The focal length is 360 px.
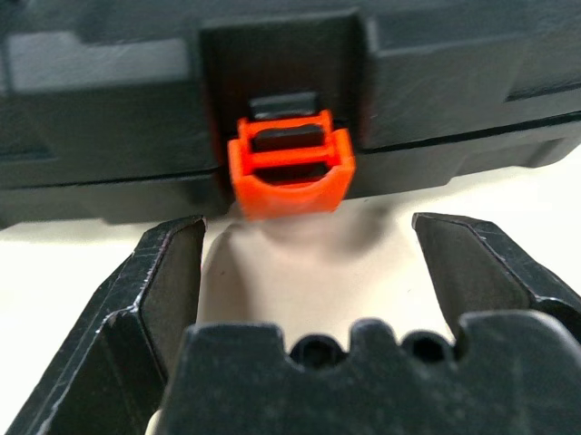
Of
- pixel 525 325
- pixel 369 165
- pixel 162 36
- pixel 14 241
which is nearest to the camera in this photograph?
pixel 525 325

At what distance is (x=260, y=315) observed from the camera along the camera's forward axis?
10.8cm

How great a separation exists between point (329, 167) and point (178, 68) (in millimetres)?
41

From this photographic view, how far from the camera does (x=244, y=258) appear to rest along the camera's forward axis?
0.116 meters

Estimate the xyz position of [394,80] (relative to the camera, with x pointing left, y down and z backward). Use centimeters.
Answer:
(-2.4, -3.0, -7.8)

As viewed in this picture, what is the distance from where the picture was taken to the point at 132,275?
6.7cm

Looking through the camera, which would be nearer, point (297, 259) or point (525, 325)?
point (525, 325)

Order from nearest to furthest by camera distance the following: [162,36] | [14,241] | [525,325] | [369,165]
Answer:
1. [525,325]
2. [162,36]
3. [369,165]
4. [14,241]

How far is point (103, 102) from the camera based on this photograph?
7.4 centimetres

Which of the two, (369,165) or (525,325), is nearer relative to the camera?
(525,325)

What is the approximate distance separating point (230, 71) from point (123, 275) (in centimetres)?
5.0

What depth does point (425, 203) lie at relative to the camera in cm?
12.4

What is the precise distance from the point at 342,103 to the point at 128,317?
0.225ft

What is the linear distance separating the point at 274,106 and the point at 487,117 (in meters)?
0.055

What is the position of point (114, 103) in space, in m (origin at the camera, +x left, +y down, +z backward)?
(0.036, -0.024, -0.074)

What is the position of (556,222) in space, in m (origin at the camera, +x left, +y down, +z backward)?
(-0.093, 0.002, -0.121)

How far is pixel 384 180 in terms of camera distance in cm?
10.7

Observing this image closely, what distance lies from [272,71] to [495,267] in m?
0.063

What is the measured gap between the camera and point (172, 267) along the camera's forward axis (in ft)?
0.248

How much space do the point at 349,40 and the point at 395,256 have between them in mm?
68

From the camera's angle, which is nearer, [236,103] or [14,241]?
[236,103]

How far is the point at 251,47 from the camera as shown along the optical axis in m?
0.078

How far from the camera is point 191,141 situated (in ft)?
0.271
